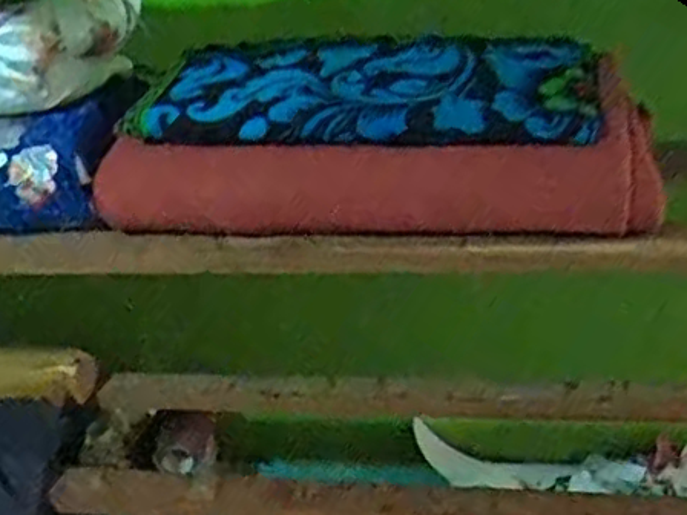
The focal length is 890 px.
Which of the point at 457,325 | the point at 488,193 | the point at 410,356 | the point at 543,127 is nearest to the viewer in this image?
the point at 543,127

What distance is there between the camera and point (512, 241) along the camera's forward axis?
573 millimetres

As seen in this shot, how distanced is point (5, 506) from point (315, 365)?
0.953ft

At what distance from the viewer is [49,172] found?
0.640 metres

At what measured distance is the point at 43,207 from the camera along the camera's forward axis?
0.641 m

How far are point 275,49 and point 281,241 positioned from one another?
18.9cm

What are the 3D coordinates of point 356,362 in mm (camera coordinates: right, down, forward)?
(12, 95, 801)

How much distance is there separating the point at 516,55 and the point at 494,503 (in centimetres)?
33.6

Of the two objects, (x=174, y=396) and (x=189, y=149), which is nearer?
(x=189, y=149)

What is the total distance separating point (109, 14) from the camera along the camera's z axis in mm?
746

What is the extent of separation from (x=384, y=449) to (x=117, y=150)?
1.875 feet

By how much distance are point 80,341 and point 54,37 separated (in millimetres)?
347

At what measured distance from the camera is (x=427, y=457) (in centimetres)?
105.8

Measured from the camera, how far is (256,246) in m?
0.613

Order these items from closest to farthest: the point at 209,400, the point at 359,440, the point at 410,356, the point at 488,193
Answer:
the point at 488,193 → the point at 410,356 → the point at 209,400 → the point at 359,440

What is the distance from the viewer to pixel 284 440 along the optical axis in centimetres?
111.4

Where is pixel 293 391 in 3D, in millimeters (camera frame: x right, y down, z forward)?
(-49, 131, 869)

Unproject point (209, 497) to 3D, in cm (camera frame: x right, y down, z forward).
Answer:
(-11.1, 19.8, 72.9)

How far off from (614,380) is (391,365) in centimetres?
19.3

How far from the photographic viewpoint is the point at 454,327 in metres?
0.694

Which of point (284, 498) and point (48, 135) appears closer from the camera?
point (48, 135)

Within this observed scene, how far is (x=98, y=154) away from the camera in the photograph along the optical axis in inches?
25.22
